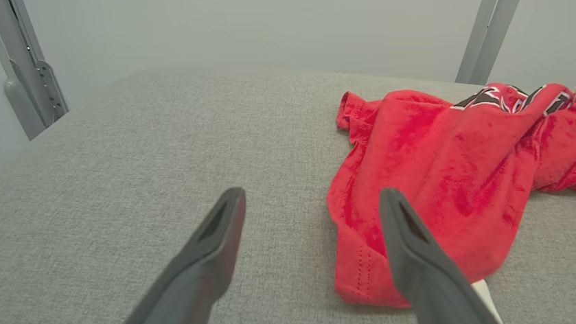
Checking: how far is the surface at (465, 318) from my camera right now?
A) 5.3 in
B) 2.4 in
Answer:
B
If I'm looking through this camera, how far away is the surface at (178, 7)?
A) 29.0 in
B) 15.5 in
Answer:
A
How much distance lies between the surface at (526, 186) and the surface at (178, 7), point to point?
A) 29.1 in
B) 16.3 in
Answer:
A
